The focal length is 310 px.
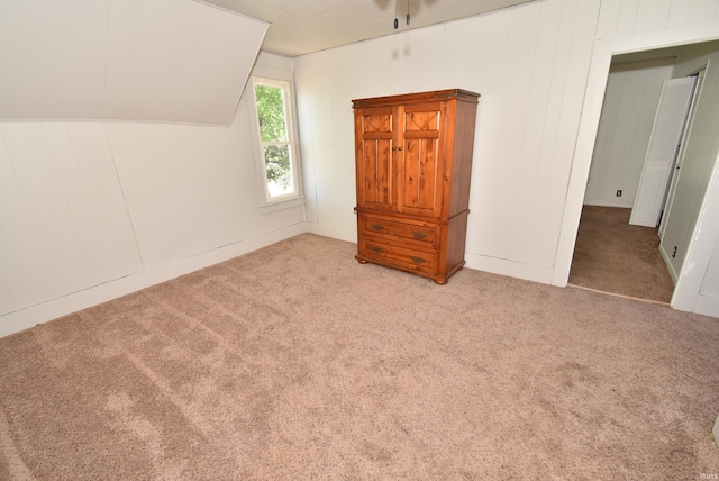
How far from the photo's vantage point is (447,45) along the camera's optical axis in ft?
9.53

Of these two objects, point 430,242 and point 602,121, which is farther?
point 602,121

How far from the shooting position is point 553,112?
2576 millimetres

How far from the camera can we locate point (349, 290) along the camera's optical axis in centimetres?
286

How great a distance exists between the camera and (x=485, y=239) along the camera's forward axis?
3148mm

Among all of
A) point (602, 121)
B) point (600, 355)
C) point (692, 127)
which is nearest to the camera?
point (600, 355)

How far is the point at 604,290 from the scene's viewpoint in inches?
108

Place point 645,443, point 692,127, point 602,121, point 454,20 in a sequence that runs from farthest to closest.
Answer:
point 602,121 > point 692,127 > point 454,20 > point 645,443

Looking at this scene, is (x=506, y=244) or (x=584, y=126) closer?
(x=584, y=126)

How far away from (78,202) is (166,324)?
1.27 meters

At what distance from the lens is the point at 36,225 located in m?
2.37

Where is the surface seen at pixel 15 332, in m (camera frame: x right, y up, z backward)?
(-2.62, -0.70, -2.33)

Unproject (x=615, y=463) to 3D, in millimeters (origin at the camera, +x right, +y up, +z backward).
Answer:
(1097, -958, -1318)

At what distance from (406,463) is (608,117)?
6656 millimetres

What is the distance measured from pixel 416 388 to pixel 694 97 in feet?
15.7

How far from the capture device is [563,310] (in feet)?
8.04

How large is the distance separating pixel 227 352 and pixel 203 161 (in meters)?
2.17

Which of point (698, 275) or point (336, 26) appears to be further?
point (336, 26)

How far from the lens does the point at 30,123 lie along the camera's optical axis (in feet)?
7.39

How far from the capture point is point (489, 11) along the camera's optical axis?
2646 mm

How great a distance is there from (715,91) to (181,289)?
5.31 meters

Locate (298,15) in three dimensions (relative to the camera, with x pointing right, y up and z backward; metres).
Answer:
(-0.52, 1.91, -2.61)

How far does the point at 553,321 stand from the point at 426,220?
1272 millimetres
